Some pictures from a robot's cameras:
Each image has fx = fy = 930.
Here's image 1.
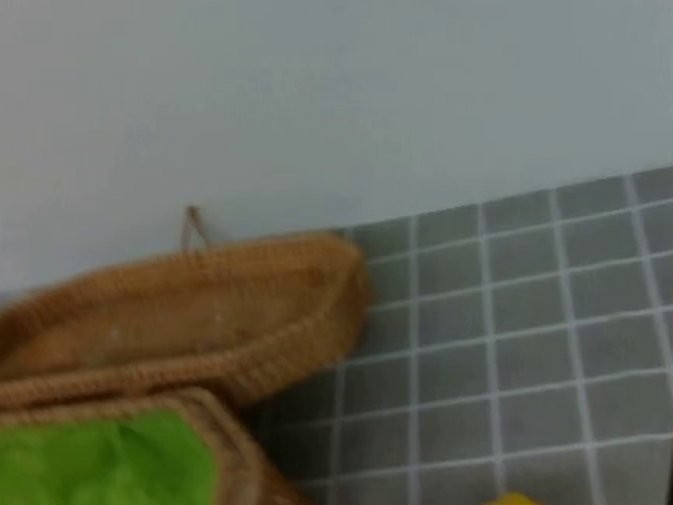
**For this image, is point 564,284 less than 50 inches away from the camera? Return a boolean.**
True

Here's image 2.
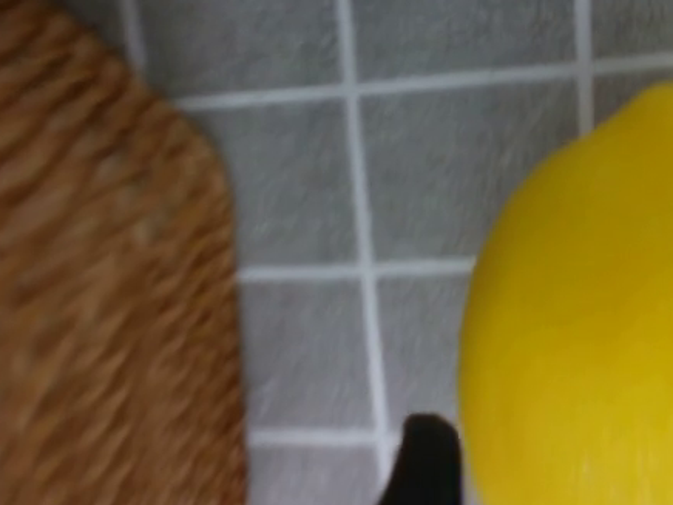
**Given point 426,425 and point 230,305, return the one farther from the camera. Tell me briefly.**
That's point 230,305.

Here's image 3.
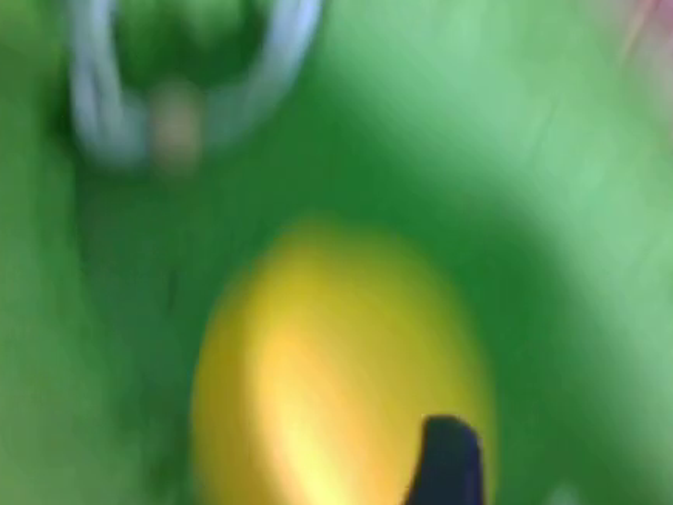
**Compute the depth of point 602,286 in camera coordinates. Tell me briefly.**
It's about 10.3 inches away.

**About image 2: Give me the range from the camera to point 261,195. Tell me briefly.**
It's 9.1 inches away.

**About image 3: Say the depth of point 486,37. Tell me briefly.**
10.2 inches from the camera.

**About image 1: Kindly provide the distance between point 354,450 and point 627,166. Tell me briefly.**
About 10.2 inches, straight-line.

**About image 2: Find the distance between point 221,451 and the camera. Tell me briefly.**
Roughly 8.7 inches.

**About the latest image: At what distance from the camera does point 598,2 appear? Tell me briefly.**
Approximately 10.0 inches.

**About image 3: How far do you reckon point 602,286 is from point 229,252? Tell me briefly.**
Close to 4.2 inches.

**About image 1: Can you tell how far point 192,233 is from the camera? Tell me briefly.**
Estimated at 27.5 inches.

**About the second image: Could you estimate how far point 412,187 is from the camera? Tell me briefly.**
Close to 8.7 inches.

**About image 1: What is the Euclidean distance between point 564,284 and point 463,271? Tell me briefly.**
~2.7 inches

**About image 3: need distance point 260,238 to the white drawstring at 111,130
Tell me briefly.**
~2.1 inches

